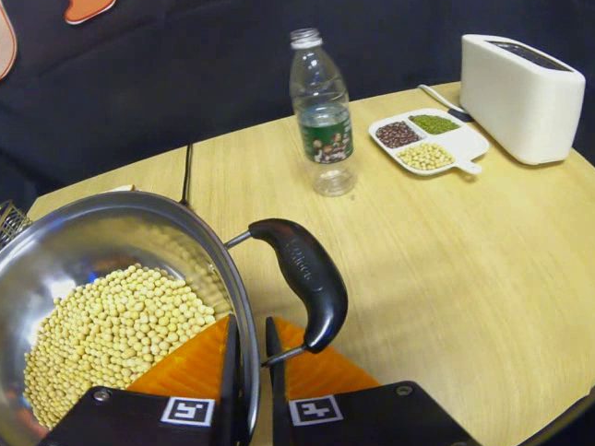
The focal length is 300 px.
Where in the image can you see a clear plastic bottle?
(323,115)

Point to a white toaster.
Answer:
[520,97]

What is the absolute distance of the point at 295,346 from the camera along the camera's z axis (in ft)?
0.341

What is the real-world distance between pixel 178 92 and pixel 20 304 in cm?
50.7

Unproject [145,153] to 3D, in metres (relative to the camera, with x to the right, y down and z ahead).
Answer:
(-0.334, -0.172, 0.573)

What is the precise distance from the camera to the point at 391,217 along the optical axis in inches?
12.73

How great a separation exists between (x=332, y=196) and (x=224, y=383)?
0.308 meters

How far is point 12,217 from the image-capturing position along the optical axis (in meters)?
0.343

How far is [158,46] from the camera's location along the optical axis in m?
0.412

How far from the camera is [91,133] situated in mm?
494

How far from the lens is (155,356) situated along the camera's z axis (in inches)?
6.40

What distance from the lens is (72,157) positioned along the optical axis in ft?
1.696

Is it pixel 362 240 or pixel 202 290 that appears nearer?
pixel 202 290

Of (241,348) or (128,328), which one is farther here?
(128,328)

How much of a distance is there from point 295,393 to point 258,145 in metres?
0.467

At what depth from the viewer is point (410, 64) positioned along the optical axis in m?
0.555

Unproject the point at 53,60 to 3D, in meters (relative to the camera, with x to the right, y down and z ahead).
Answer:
(-0.472, -0.359, 0.344)

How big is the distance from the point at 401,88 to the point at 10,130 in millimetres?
940

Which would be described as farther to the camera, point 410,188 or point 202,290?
point 410,188
